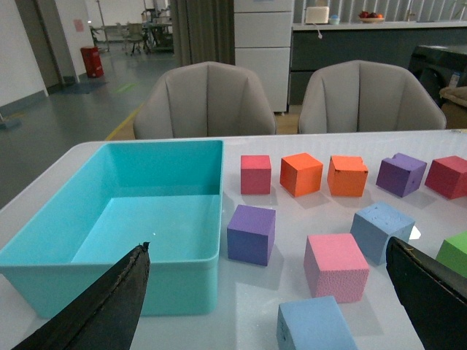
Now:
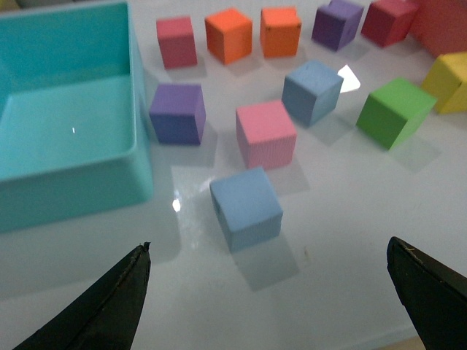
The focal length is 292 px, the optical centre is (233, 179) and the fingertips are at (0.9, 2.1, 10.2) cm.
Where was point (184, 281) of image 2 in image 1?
out of view
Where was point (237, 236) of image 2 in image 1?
out of view
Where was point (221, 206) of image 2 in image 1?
[290, 331]
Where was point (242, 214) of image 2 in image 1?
[313, 344]
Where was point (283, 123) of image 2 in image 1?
[355, 256]
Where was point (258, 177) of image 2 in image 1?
[330, 306]
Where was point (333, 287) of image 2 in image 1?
out of view
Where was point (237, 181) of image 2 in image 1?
[308, 306]
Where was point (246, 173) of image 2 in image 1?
[318, 300]
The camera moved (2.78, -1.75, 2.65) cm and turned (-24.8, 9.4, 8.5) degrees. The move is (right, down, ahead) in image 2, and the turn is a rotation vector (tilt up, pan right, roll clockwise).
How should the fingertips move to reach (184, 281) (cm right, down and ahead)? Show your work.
Match in image 1: out of view, so can't triangulate
Depth by eye ~ 30.7 cm
Right of the camera = (x - centre x) * depth / focal length = (184 - 233) * 30.7 / 292 = -5.2 cm
Down from the camera = (y - centre y) * depth / focal length = (281 - 179) * 30.7 / 292 = 10.7 cm
Offset = (right, down, depth) - fingertips = (-5.2, 10.7, 30.7) - (0.9, 2.1, 10.2) = (-6.1, 8.6, 20.5) cm
Would the fingertips close on that exact spot? no
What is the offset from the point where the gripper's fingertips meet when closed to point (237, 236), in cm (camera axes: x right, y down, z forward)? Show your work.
Match in image 1: out of view, so can't triangulate
Depth by eye ~ 28.3 cm
Right of the camera = (x - centre x) * depth / focal length = (237 - 233) * 28.3 / 292 = 0.4 cm
Down from the camera = (y - centre y) * depth / focal length = (236 - 179) * 28.3 / 292 = 5.5 cm
Offset = (right, down, depth) - fingertips = (0.4, 5.5, 28.3) - (0.9, 2.1, 10.2) = (-0.5, 3.4, 18.1) cm
Would the fingertips close on that exact spot? no
